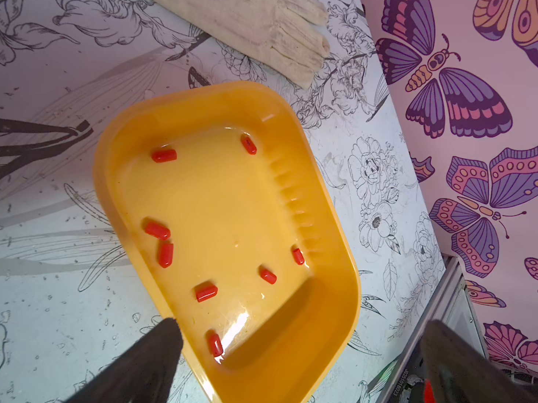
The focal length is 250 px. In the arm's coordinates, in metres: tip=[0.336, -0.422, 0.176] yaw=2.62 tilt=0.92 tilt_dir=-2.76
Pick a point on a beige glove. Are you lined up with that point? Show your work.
Beige glove: at (267, 23)
Where the gripper would land if lowered straight down: (186, 286)
Error right in the picture: about 0.063 m
Error up in the picture: about 0.282 m
Picture right, in the arm's axes = (cos(yaw), sin(yaw)) = (cos(2.62), sin(2.62)) = (-0.867, 0.498)
Picture up, in the arm's axes = (-sin(yaw), cos(yaw)) = (-0.498, -0.867)
Move = error right * picture right + error up * picture up = 0.063 * (-0.867, 0.498) + 0.282 * (-0.498, -0.867) = (-0.195, -0.213) m
Goal = tip + move = (0.336, -0.422) + (-0.195, -0.213) = (0.141, -0.635) m
Distance to move = sqrt((-0.195)^2 + (-0.213)^2) = 0.289 m
Lined up (within 0.02 m)? 0.289 >= 0.02, so no
